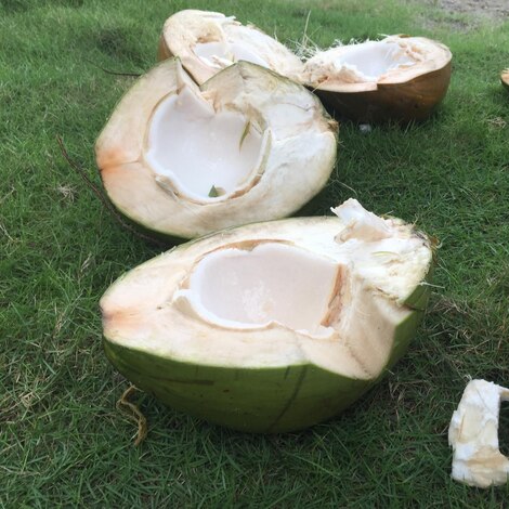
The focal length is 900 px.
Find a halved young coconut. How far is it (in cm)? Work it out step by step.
Position in the image: (270, 317)
Endpoints: (107, 353), (422, 282)
Apparent span = √((422 - 107)² + (353 - 282)²) = 323 px
Actual span ≈ 22.6 cm
Depth = focal length × actual span / apparent span = 900 × 22.6 / 323 = 63.0 cm
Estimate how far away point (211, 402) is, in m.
0.602
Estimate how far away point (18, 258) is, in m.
0.754
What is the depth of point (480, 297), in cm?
74.6
